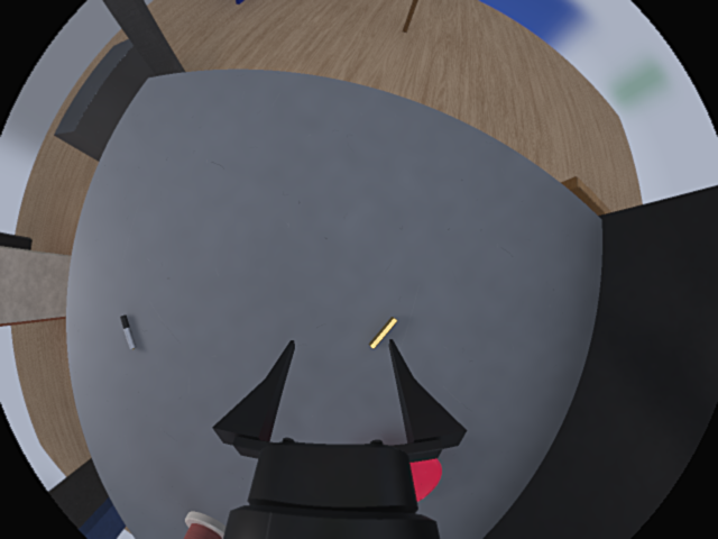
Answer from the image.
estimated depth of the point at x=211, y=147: 223mm
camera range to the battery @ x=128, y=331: 192mm
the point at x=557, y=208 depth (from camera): 279mm
